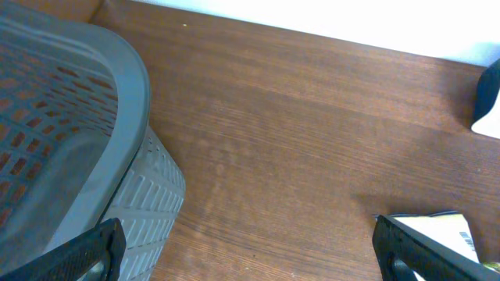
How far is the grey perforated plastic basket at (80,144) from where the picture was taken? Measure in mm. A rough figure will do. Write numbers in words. four hundred sixteen millimetres
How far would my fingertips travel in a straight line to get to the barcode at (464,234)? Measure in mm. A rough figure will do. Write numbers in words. four hundred five millimetres
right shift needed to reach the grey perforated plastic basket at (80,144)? no
